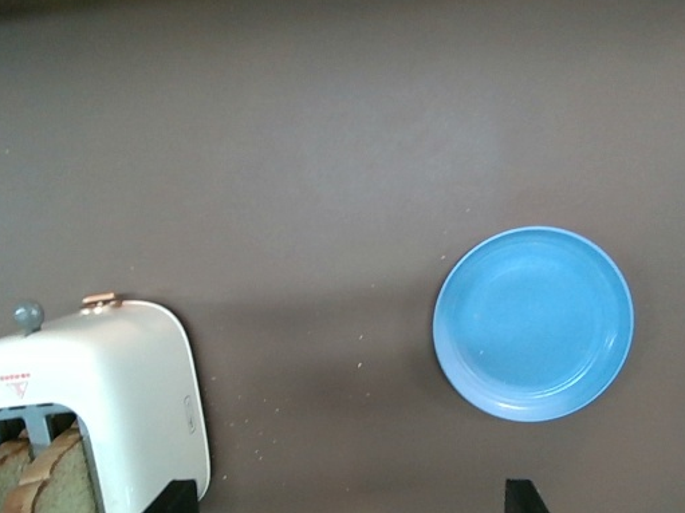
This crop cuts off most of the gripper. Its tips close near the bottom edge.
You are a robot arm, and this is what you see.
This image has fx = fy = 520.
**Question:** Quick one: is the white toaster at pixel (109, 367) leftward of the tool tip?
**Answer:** Yes

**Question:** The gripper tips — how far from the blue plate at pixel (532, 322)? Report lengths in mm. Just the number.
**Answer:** 402

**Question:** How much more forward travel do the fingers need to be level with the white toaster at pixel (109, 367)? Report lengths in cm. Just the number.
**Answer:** 23.9

